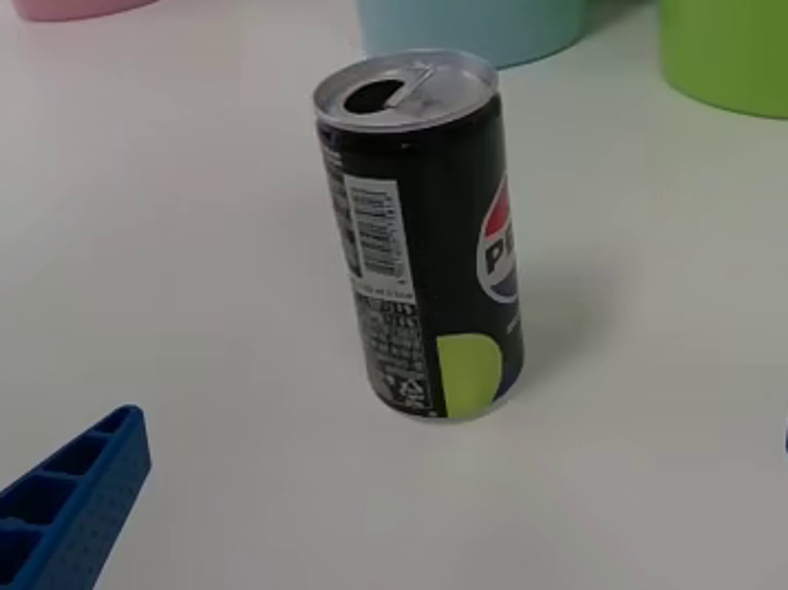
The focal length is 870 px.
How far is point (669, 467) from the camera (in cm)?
24.6
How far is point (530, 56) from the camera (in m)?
0.53
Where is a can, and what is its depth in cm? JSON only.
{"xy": [416, 173], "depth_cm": 22.6}
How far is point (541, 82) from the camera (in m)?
0.50
